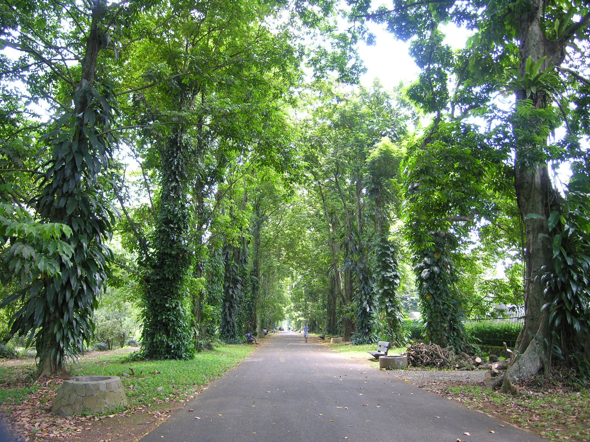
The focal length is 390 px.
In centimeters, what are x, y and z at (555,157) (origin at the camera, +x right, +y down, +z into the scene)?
(537, -132, 792)

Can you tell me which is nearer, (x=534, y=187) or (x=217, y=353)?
(x=534, y=187)

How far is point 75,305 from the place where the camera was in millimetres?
7941

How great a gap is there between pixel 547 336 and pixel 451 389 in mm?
2295

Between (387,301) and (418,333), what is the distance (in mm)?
7064

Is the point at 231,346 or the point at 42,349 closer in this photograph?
the point at 42,349

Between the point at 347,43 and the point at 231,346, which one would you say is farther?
the point at 231,346

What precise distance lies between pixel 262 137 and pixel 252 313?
22.2 m

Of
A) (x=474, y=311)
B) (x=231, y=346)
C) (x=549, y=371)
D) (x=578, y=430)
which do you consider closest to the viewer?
(x=578, y=430)

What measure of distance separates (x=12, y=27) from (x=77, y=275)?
5.77m

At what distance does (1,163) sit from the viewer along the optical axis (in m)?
7.93

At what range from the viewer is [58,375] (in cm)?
808

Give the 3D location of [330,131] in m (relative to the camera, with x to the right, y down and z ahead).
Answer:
(2.21, -5.53, 23.70)

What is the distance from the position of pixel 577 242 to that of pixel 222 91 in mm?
11222

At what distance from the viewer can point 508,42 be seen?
10156mm

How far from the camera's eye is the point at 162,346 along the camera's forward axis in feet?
44.0

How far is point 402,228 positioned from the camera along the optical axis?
11586 millimetres

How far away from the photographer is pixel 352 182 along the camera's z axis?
26.0m

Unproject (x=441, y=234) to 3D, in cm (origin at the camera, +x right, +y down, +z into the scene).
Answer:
(557, 53, 1464)

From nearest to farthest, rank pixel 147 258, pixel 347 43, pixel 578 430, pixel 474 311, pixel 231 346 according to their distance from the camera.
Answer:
pixel 578 430, pixel 347 43, pixel 147 258, pixel 474 311, pixel 231 346

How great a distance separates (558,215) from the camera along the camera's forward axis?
27.0ft

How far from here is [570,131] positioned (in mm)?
9266

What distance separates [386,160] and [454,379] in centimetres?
1195
